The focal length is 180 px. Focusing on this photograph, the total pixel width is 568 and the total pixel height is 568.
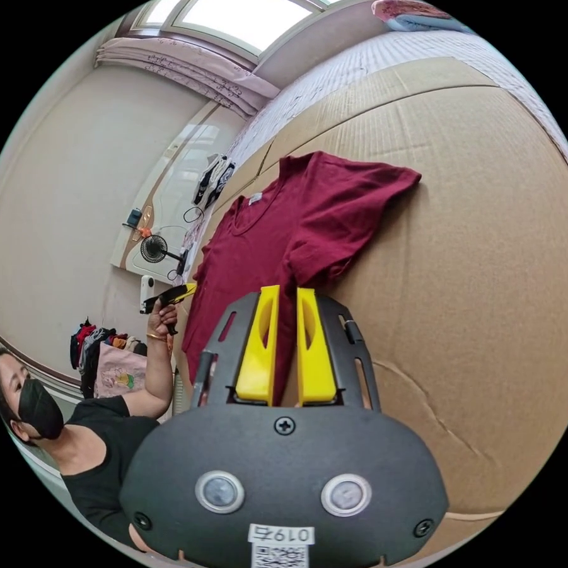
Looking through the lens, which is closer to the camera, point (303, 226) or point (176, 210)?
point (303, 226)

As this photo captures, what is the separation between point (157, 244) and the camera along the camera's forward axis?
33.98 inches

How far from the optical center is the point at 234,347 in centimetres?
7.4

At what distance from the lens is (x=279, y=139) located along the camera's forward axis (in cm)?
42.9

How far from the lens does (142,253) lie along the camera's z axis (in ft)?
2.668

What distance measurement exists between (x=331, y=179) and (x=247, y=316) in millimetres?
195

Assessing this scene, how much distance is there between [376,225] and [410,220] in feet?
0.095

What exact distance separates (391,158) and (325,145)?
14.6 cm

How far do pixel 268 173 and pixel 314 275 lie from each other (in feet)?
1.175

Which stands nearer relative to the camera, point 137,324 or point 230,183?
point 230,183

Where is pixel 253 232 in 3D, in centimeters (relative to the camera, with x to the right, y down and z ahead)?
(-5.7, -9.6, 31.7)

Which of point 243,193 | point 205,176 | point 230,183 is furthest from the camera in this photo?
point 205,176

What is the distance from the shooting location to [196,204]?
103.2 cm

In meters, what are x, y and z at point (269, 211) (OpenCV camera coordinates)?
(-0.025, -0.127, 0.296)

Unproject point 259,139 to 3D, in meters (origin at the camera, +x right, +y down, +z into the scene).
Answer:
(-0.124, -0.748, 0.735)

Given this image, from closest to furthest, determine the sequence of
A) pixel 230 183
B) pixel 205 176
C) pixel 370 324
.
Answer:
1. pixel 370 324
2. pixel 230 183
3. pixel 205 176

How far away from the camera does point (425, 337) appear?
0.087m

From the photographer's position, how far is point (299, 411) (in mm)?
46

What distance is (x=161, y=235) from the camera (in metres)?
1.054

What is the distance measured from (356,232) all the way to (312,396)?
0.134 meters

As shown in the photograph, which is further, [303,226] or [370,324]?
[303,226]

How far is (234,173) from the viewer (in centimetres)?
72.2

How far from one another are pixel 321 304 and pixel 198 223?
1160mm
